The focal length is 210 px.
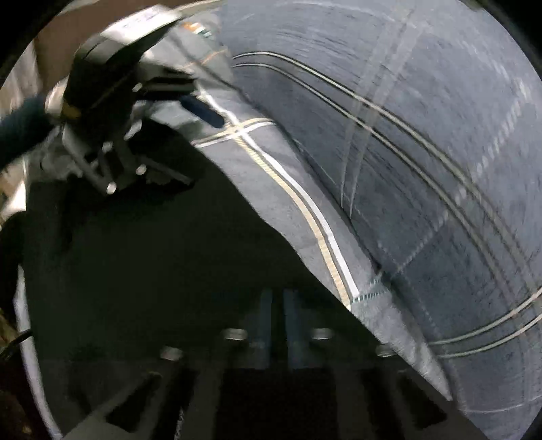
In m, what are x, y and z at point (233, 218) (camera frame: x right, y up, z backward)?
(-0.028, 0.016, -0.151)

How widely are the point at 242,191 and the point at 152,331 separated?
12.4cm

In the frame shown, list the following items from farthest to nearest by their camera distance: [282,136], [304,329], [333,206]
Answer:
[282,136] → [333,206] → [304,329]

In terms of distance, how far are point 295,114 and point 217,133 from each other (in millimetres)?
89

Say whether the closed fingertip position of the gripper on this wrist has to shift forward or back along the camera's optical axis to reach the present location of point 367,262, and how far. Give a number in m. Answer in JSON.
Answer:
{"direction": "forward", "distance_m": 0.023}

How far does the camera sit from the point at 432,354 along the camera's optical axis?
10.6 cm

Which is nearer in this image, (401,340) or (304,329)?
(304,329)

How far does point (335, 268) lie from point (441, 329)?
9.3cm

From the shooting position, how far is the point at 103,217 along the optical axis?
0.141 meters

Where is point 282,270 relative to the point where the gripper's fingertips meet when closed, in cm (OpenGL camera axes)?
(0.5, 1.7, -0.3)

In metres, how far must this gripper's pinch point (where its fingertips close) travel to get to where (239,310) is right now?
0.024

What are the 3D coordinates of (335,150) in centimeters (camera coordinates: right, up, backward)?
(4.8, 6.9, -14.5)

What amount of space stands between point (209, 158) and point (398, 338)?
0.223 metres

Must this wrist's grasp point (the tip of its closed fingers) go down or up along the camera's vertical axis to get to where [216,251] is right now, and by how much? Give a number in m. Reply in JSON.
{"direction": "up", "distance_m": 0.029}

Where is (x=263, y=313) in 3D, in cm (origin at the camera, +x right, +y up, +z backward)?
(-0.4, -3.6, -9.7)

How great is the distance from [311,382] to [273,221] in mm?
116

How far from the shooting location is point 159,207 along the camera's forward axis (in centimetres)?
15.0

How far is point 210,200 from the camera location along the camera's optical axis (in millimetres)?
157

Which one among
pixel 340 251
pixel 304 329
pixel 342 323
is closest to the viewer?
pixel 304 329

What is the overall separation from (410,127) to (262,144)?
0.488 ft

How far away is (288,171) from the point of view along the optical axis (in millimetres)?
185

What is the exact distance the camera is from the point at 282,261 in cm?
13.7

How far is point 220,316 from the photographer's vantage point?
0.115m

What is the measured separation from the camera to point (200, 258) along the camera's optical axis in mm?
133

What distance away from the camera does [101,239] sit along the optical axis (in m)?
0.132

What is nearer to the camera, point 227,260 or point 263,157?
point 227,260

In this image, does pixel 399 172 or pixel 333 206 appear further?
pixel 333 206
